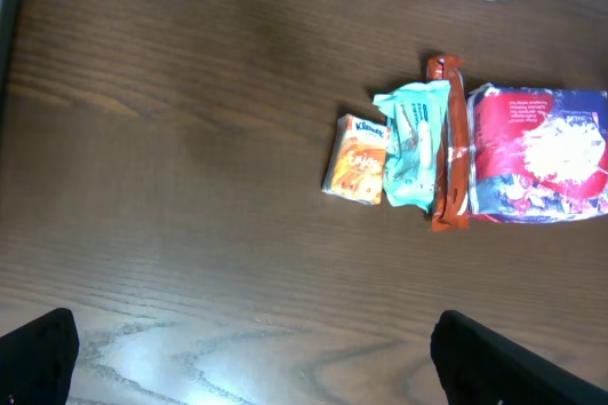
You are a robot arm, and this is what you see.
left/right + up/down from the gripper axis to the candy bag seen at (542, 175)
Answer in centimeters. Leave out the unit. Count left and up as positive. (-26.0, -5.4)
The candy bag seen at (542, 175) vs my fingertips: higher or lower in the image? Higher
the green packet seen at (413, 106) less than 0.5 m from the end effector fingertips Yes
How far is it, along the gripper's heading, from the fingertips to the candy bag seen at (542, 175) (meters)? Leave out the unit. 0.237
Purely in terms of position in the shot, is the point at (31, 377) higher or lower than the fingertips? Lower
